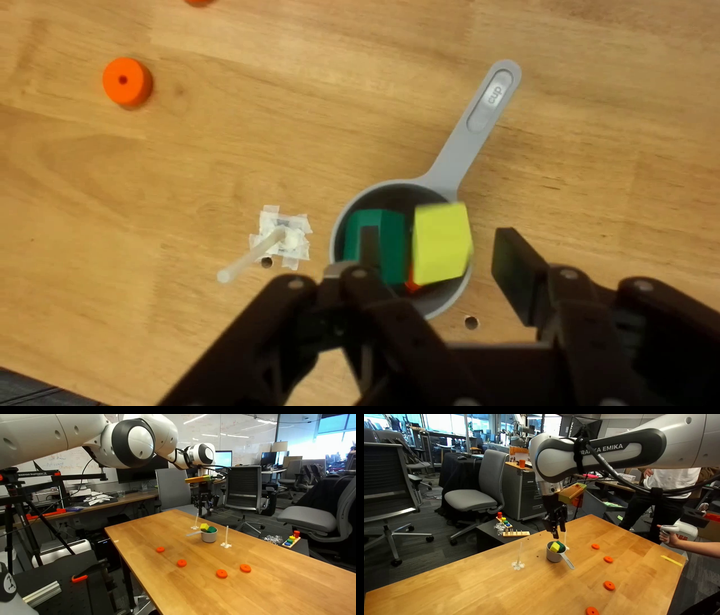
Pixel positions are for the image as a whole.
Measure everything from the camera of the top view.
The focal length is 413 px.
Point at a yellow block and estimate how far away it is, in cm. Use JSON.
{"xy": [442, 243], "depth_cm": 19.6}
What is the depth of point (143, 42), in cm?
32.9
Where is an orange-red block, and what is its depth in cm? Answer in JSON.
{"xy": [128, 82], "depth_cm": 32.1}
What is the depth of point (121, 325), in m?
0.337
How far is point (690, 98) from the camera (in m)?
0.275
